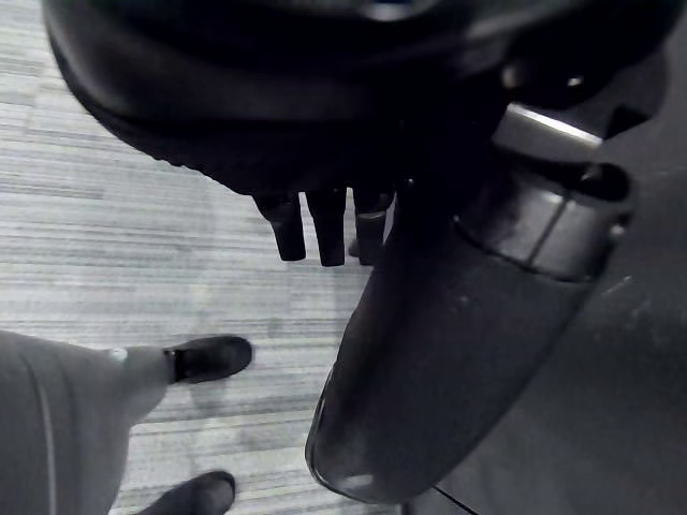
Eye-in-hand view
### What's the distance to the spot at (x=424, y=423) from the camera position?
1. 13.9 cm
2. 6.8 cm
2

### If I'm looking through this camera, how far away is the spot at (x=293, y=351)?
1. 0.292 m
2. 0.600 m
2

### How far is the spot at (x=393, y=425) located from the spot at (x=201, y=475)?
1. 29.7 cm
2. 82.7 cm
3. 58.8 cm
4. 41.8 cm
3

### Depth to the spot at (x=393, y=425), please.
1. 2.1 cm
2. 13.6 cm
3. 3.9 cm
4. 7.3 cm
4

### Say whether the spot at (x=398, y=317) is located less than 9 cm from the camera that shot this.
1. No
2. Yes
2

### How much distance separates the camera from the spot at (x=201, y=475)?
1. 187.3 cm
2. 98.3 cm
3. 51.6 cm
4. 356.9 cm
3

